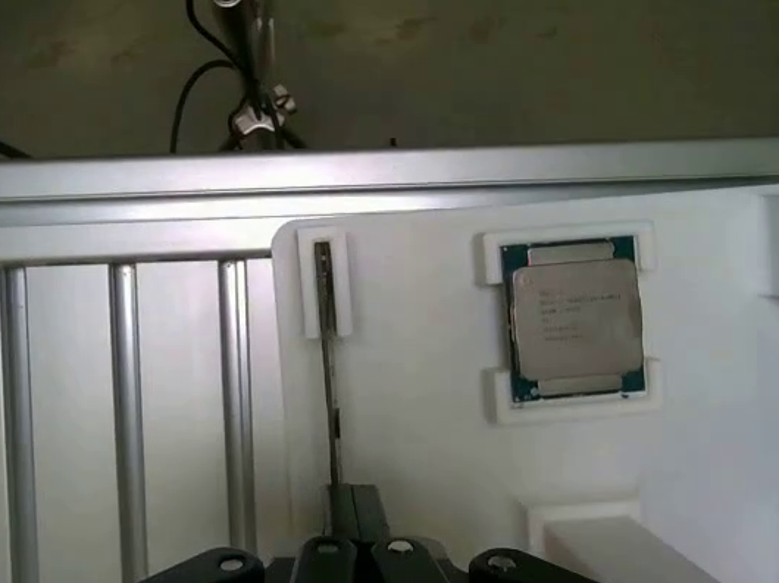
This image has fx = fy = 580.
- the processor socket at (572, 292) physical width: 4.4 centimeters
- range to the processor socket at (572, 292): 18.8 centimeters
